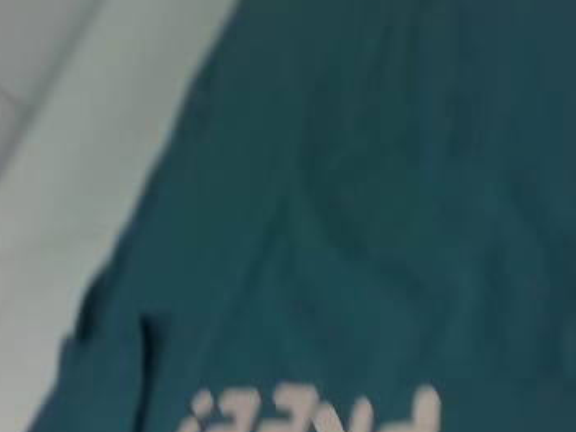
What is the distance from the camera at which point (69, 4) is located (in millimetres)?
1179

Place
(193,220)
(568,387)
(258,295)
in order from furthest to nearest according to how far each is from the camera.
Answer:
(193,220), (258,295), (568,387)

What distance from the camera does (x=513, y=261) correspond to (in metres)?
0.441

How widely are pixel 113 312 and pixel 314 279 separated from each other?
190 mm

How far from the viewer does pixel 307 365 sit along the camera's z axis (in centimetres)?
49.6

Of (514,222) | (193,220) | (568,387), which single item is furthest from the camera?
(193,220)

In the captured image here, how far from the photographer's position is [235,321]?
56.4cm

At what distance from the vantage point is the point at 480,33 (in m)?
0.572

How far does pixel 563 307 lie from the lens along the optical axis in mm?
406

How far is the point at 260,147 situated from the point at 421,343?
0.852 feet

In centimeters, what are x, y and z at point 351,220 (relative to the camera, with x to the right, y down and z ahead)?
(3.5, 0.3, 54.6)

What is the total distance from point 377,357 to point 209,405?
11.4 centimetres

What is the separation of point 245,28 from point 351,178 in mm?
295

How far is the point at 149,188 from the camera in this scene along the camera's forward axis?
29.79 inches

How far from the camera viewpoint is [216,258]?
622 mm

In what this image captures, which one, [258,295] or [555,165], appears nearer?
[555,165]

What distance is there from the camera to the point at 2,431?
68.4 cm

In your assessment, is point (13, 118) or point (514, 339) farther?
point (13, 118)

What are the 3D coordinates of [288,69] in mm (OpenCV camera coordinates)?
(0, -108, 720)

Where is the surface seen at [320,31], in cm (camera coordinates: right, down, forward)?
(2.4, -13.5, 72.2)

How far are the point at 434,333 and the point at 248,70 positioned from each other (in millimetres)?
372

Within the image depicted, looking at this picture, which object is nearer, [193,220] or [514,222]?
[514,222]

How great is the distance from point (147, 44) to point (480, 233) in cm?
59.0
